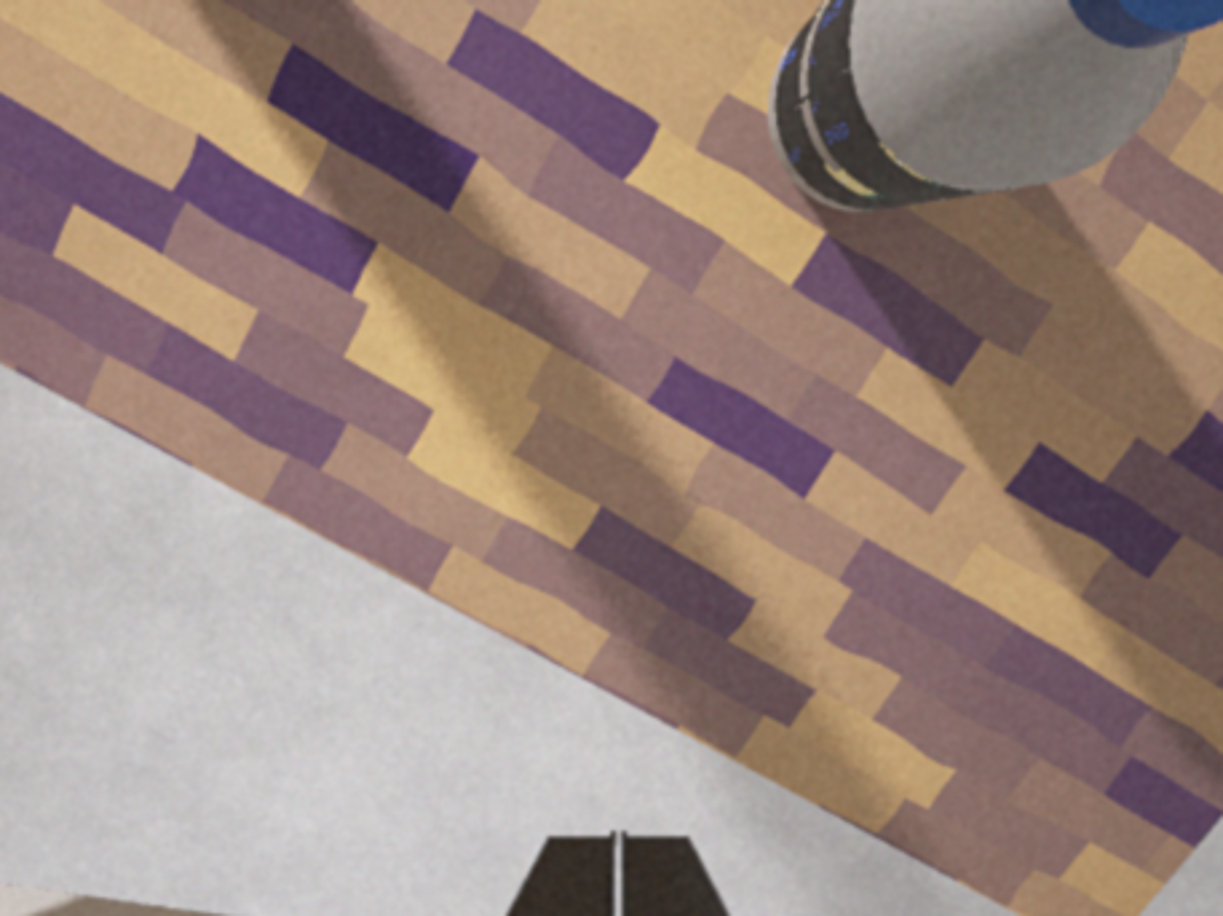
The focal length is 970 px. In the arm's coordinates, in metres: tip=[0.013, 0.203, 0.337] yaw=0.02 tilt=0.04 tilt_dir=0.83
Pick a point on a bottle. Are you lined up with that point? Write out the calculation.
Bottle: pixel (970, 92)
Going straight down, the gripper lands at: (605, 441)
Offset right in the picture ≈ 0.073 m
Offset up in the picture ≈ 0.102 m
Picture right, in the arm's axes = (cos(yaw), sin(yaw)) = (cos(0.02), sin(0.02)) = (1.000, 0.020)
Picture up, in the arm's axes = (-sin(yaw), cos(yaw)) = (-0.020, 1.000)
Move = offset right * picture right + offset up * picture up = 0.073 * (1.000, 0.020) + 0.102 * (-0.020, 1.000) = (0.071, 0.103) m
New position = tip + move = (0.013, 0.203) + (0.071, 0.103) = (0.084, 0.306) m
Length of the move = sqrt(0.071^2 + 0.103^2) = 0.125 m
Lined up (within 0.02 m)? 0.125 >= 0.02, so no
